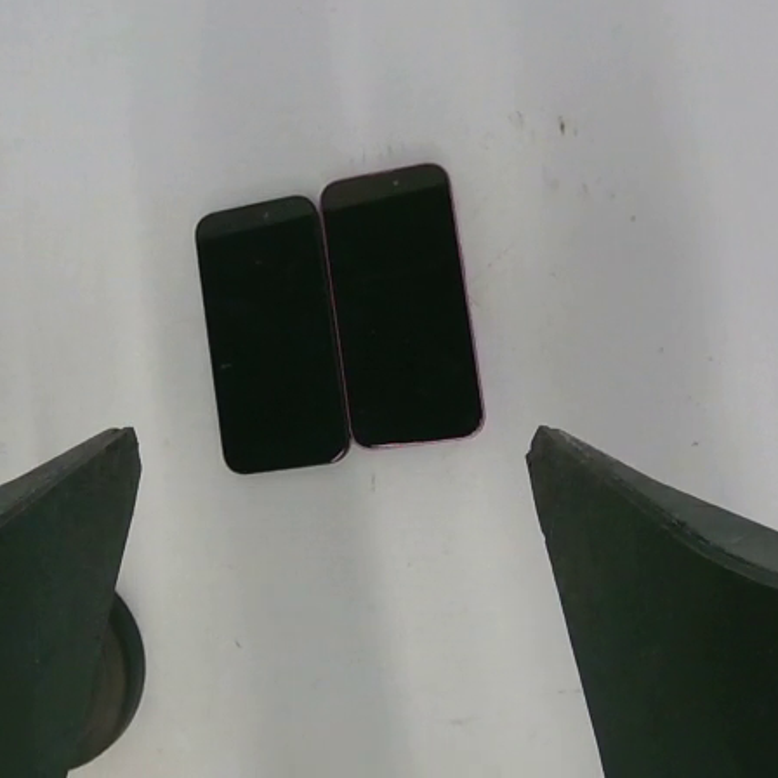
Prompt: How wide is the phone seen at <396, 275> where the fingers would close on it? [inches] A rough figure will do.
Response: About 3 inches.

